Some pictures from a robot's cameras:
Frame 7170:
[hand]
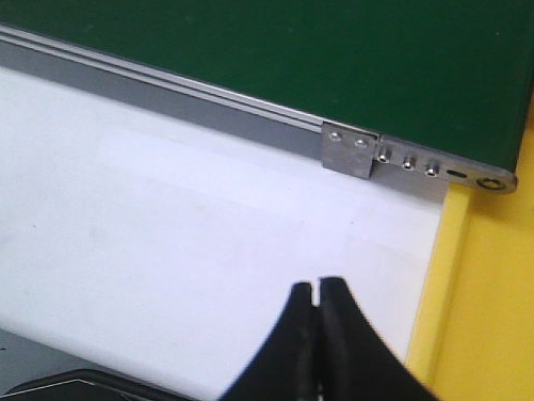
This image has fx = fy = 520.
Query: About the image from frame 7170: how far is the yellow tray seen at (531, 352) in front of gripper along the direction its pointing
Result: Estimated 16.7 cm.
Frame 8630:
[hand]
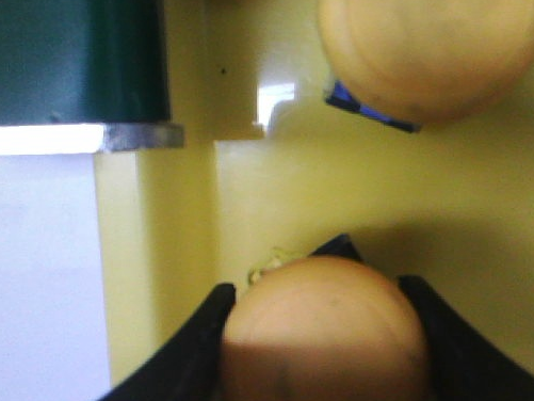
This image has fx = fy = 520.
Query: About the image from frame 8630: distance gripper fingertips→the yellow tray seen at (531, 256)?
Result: approx 8.1 cm
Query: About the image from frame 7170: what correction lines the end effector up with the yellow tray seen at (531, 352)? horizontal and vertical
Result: Approximately 12.8 cm to the right and 14.1 cm down.
